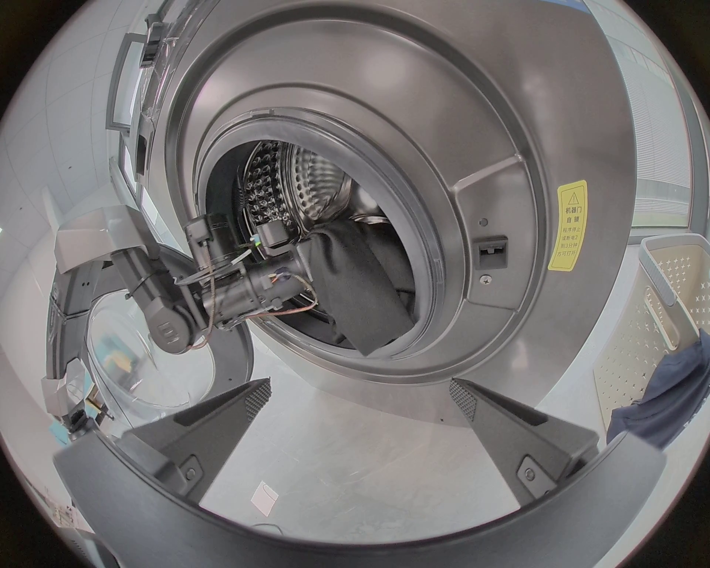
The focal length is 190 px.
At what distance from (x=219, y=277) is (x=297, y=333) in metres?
0.183

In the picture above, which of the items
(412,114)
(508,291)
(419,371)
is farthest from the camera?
(419,371)

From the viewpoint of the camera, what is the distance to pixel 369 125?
87mm

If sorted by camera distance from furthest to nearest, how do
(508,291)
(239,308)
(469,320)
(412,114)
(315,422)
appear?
(315,422), (239,308), (469,320), (508,291), (412,114)

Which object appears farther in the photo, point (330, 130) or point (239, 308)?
point (239, 308)

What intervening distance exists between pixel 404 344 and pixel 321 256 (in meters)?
0.127

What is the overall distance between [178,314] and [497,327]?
289 millimetres

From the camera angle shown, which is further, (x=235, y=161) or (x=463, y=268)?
(x=235, y=161)

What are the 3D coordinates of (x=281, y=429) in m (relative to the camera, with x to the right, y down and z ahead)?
(-0.232, 0.454, 0.489)

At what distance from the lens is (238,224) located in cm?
27.1

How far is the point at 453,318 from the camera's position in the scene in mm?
156

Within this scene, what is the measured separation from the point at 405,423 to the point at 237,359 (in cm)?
40.2

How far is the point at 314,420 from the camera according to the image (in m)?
0.485

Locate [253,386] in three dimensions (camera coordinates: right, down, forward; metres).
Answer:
(-0.050, 0.051, 0.081)

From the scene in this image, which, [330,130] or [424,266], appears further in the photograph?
[424,266]

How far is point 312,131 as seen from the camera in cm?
9.5

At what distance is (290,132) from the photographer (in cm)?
9.9

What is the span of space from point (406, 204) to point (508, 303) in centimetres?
10.3

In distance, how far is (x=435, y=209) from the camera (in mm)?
103

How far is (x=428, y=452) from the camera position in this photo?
313 mm

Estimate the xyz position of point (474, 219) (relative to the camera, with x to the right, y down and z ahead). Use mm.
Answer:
(69, -38, 98)

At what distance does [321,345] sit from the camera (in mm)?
310

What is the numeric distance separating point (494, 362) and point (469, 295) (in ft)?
0.265
